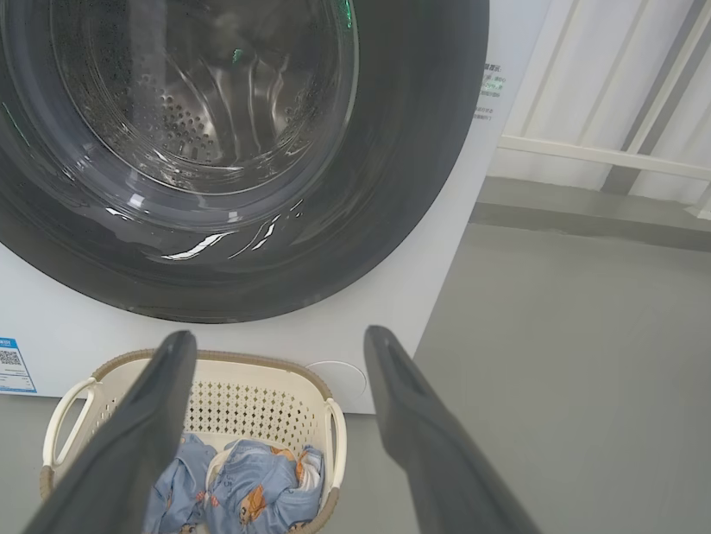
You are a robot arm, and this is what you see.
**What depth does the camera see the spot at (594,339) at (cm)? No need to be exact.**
95

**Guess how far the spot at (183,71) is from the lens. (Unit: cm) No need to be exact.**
38

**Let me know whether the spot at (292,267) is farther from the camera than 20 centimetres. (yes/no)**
Yes

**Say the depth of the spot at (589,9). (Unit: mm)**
1178

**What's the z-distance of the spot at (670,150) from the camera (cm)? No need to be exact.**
148

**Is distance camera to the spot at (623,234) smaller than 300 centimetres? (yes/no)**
Yes

